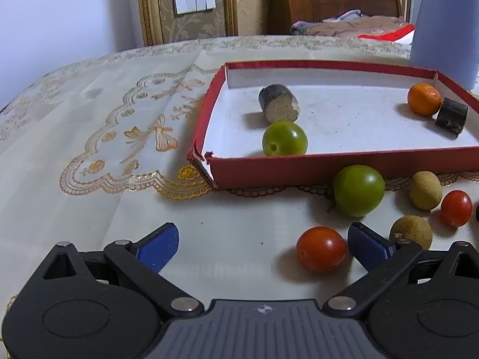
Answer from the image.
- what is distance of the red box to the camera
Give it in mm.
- 269 mm.
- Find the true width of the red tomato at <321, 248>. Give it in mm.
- 25 mm.
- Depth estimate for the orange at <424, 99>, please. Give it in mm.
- 258 mm.
